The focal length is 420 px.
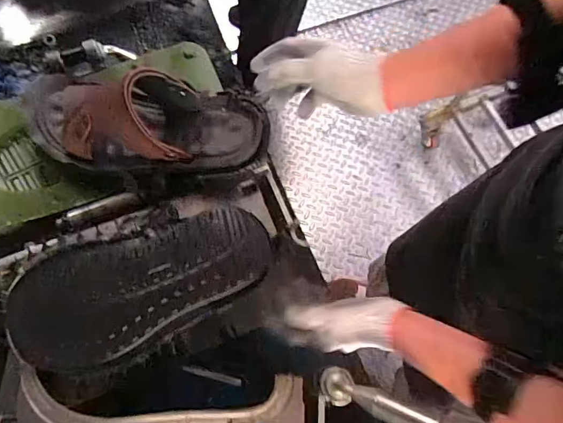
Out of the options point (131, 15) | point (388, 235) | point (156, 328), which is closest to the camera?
point (156, 328)

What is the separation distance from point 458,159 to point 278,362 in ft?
3.615

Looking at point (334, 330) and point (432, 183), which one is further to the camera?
point (432, 183)

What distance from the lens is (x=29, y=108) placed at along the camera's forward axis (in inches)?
18.51

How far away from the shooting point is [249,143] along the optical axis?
46.9 cm

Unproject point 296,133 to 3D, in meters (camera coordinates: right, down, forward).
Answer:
(0.041, -0.253, 1.399)

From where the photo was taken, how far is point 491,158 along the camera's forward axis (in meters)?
1.456

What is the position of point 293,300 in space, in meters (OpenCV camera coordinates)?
(0.013, 0.114, 0.538)

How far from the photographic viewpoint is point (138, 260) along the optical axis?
1.399 ft

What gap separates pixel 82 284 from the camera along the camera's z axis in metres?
0.417

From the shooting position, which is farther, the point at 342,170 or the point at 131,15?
the point at 342,170

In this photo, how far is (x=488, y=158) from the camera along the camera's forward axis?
4.775 ft

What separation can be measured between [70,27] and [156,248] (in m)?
0.546

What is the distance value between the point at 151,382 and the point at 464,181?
121.2 centimetres

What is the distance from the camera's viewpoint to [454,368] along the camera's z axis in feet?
1.376

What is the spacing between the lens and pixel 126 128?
449mm

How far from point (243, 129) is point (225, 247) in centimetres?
13.5

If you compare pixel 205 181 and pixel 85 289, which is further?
pixel 205 181

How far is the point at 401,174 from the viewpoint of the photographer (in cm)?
140.5

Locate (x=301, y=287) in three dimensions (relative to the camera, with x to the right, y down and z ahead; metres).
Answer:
(0.023, 0.099, 0.552)

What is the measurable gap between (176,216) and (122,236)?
6.2cm

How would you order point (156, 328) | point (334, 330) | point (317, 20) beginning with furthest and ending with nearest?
point (317, 20), point (334, 330), point (156, 328)

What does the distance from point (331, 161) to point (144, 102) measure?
0.954 meters
